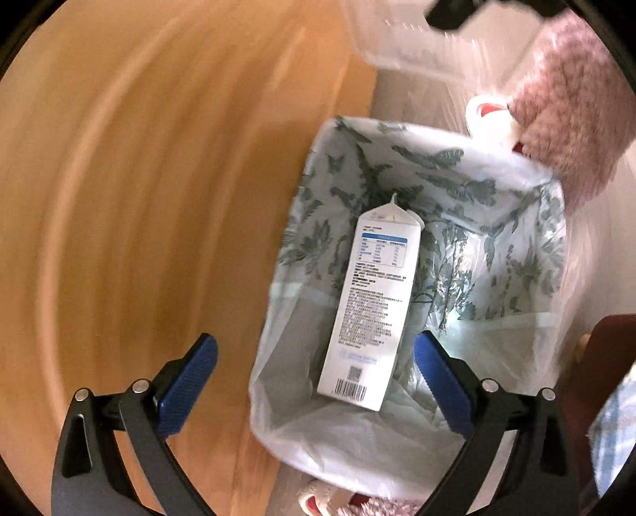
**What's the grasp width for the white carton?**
about 73 millimetres

